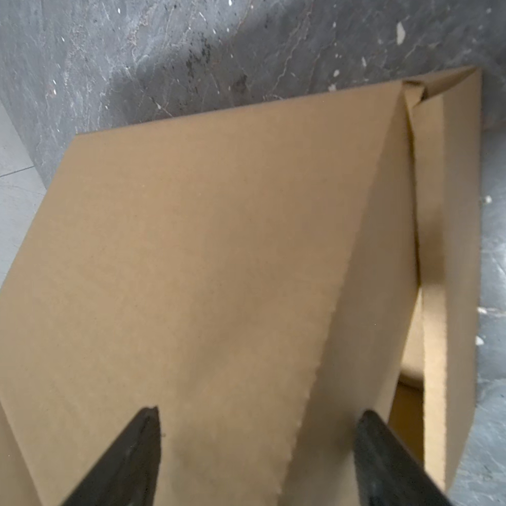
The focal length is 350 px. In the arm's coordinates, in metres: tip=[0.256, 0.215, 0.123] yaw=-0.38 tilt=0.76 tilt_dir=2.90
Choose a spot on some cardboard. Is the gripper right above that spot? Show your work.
Cardboard: pixel (222, 266)
Where the gripper would land: (426, 245)
Error right in the image ≈ -0.036 m
Error up in the image ≈ 0.022 m (measured parallel to the ground, though from here the point appears below the landing spot)
Image right, in the arm's axes = (cos(yaw), sin(yaw)) = (cos(-0.38), sin(-0.38)) = (0.929, -0.371)
Image up, in the arm's axes = (-sin(yaw), cos(yaw)) = (0.371, 0.929)
Move = error right * image right + error up * image up = -0.036 * (0.929, -0.371) + 0.022 * (0.371, 0.929) = (-0.025, 0.034) m
Goal = tip + move = (0.256, 0.215) + (-0.025, 0.034) = (0.231, 0.249) m
Distance to move = sqrt((-0.025)^2 + 0.034^2) = 0.042 m
Lined up (within 0.02 m)? 0.042 >= 0.02, so no
